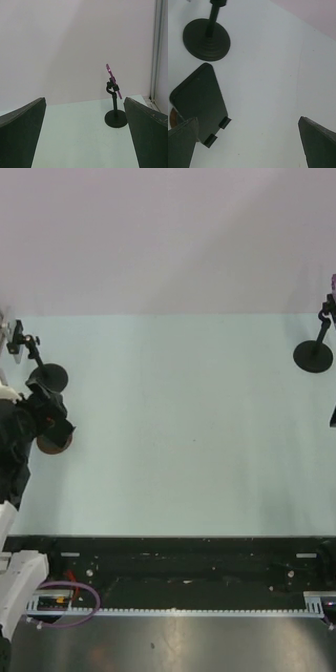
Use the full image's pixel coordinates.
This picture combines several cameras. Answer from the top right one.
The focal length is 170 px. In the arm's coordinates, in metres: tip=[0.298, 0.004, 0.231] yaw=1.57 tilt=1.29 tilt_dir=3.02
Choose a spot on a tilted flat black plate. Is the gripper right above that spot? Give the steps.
Tilted flat black plate: pixel (199, 98)
Where the gripper would land: (209, 143)
Error right in the image: about -0.035 m
Error up in the image: about 0.049 m
Image right, in the arm's axes = (cos(yaw), sin(yaw)) = (cos(1.57), sin(1.57)) = (0.001, 1.000)
Image up, in the arm's axes = (-sin(yaw), cos(yaw)) = (-1.000, 0.001)
Move = error right * image right + error up * image up = -0.035 * (0.001, 1.000) + 0.049 * (-1.000, 0.001) = (-0.049, -0.035) m
New position = tip + move = (0.298, 0.004) + (-0.049, -0.035) = (0.249, -0.031) m
Length of the move = sqrt((-0.049)^2 + (-0.035)^2) = 0.060 m
Lined up (within 0.02 m)? 0.060 >= 0.02, so no
